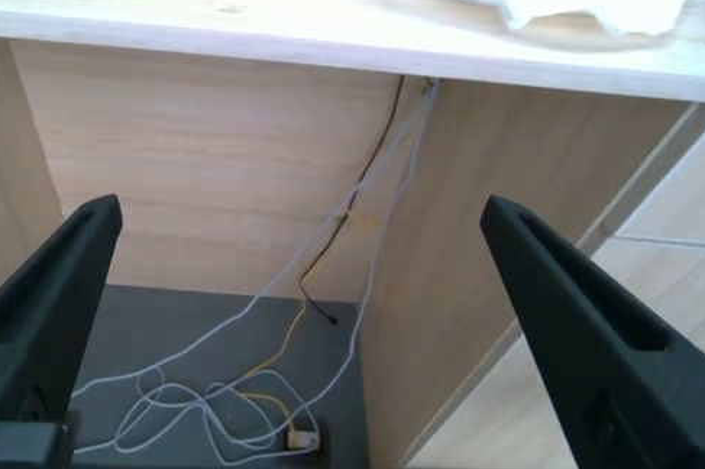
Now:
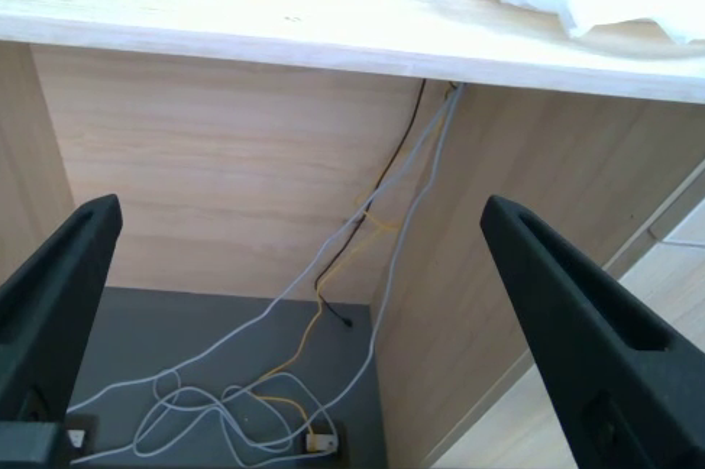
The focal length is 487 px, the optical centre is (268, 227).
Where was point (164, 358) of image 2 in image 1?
[148, 354]
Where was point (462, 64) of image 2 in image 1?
[393, 55]
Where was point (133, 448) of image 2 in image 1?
[115, 443]
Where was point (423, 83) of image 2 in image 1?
[401, 79]
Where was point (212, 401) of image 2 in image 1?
[194, 398]
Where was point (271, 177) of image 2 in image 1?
[253, 174]
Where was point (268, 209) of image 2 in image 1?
[251, 206]
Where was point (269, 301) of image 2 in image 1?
[251, 298]
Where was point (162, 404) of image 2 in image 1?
[145, 400]
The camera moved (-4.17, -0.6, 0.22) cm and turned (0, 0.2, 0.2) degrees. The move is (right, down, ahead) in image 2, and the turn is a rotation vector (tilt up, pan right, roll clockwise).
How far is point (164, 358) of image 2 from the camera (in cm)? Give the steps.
Same point in image 1: (148, 354)
Lens distortion: small
Without the rotation = (148, 354) rotated by (0, -0.2, -0.2) degrees = (147, 355)
Shift in x = 147 - 164 = -17 px
Pixels from centre = 147 - 268 = -121 px
Depth = (focal length * move right - pixels from centre * move ahead) / shift = (487 * (-4.17) - (-121) * 0.22) / (-17) = (-2030.79 - (-26.62)) / (-17) = -2004.17 / (-17) = 117.9 cm
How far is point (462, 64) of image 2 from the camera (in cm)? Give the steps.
Same point in image 1: (393, 55)
Lens distortion: small
Without the rotation = (393, 55) rotated by (0, -0.2, -0.2) degrees = (391, 55)
Shift in x = 391 - 462 = -71 px
Pixels from centre = 391 - 268 = 123 px
Depth = (focal length * move right - pixels from centre * move ahead) / shift = (487 * (-4.17) - 123 * 0.22) / (-71) = (-2030.79 - 27.06) / (-71) = -2057.85 / (-71) = 29.0 cm
